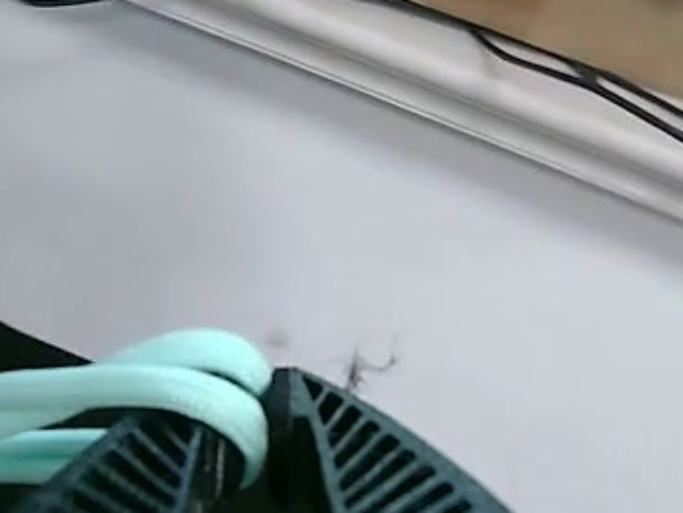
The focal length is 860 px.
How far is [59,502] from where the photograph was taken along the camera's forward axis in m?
0.098

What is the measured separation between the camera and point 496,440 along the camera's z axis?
0.470 meters

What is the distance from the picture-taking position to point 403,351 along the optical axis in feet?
1.500

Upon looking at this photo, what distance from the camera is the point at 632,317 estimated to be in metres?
0.439

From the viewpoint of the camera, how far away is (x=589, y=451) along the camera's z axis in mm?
464

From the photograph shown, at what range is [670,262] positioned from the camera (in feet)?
1.408

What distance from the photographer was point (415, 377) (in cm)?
46.2

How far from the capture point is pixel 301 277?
0.450 m

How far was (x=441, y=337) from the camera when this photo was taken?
452mm
